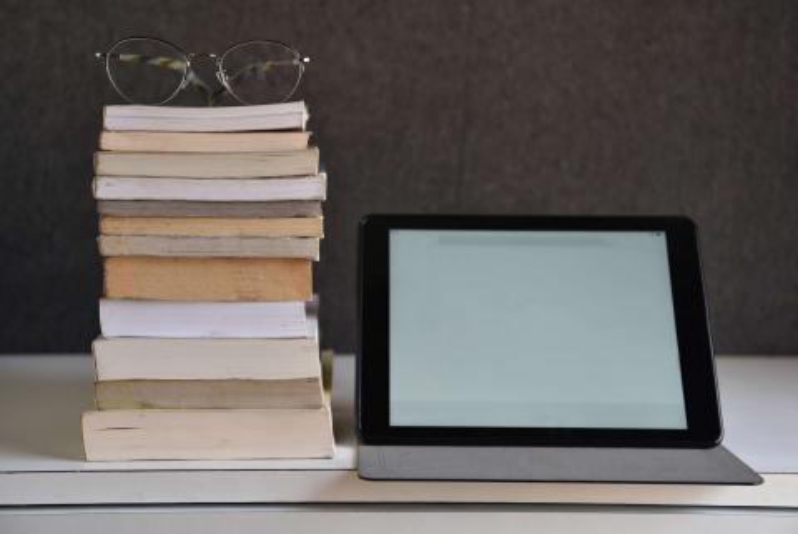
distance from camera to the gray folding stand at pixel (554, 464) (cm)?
99.2 centimetres
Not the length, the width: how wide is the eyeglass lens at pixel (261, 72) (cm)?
5.3 centimetres
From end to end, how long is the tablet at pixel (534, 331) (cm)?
23.2 centimetres
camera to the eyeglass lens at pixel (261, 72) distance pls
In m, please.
1.068 metres
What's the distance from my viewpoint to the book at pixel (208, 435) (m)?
1.002 metres
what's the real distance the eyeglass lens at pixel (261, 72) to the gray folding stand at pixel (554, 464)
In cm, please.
32.2 centimetres
